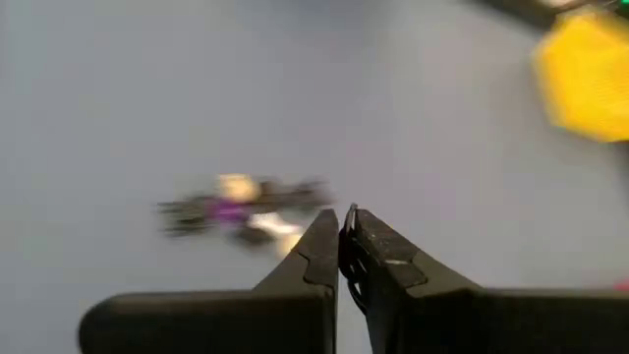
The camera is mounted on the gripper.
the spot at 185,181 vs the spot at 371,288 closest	spot at 371,288
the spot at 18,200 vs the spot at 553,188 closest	spot at 18,200
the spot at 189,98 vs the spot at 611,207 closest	spot at 189,98
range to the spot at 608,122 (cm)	36.2
